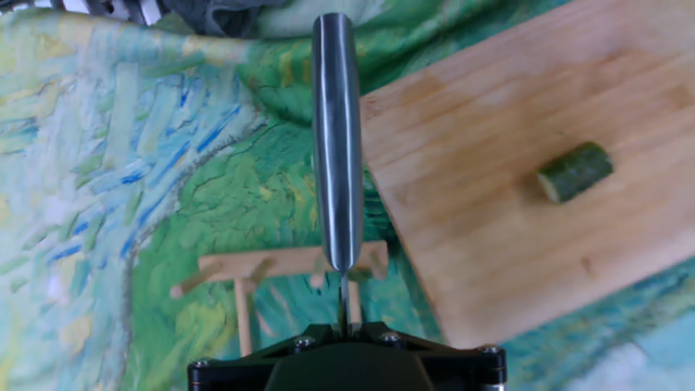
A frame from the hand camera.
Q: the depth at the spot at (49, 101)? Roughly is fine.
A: About 16 in.
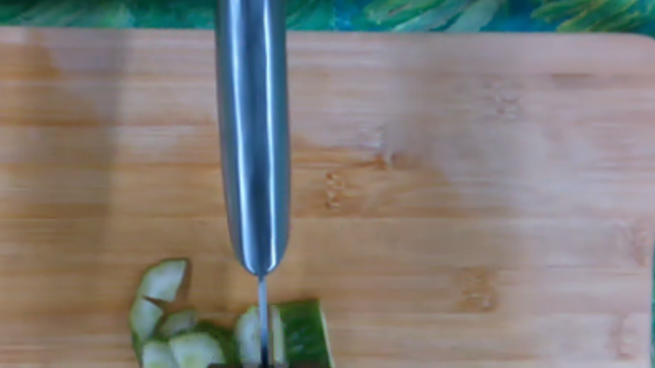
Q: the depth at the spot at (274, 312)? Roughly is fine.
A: About 12 in.
